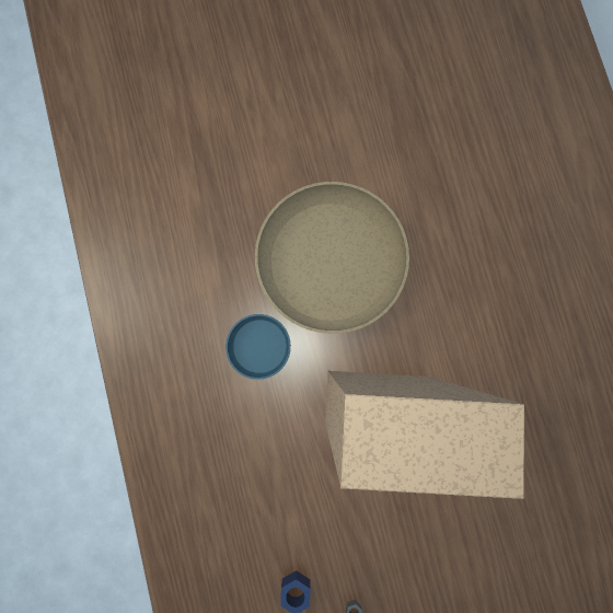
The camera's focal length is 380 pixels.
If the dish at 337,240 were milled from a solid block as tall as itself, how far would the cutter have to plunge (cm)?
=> Roughly 2.3 cm.
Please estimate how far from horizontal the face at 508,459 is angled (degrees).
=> Roughly 0°.
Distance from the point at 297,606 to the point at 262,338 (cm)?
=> Roughly 23.7 cm.
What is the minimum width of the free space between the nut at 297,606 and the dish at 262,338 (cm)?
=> Roughly 17.7 cm.
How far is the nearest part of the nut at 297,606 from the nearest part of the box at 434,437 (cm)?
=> Roughly 13.5 cm.
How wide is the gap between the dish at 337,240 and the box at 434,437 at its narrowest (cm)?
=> Roughly 3.5 cm.
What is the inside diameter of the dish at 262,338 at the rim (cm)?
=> Roughly 5.7 cm.
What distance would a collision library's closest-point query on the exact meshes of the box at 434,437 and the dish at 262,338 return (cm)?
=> Roughly 3.9 cm.
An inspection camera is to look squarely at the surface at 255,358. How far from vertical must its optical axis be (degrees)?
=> Roughly 0°.
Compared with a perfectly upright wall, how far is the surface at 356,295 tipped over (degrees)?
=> Roughly 90°.
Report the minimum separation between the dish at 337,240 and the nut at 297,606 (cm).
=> Roughly 21.8 cm.
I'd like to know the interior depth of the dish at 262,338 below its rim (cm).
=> Roughly 1.2 cm.
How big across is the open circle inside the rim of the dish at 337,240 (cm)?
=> Roughly 13.7 cm.
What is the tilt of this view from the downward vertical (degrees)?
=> Roughly 5°.
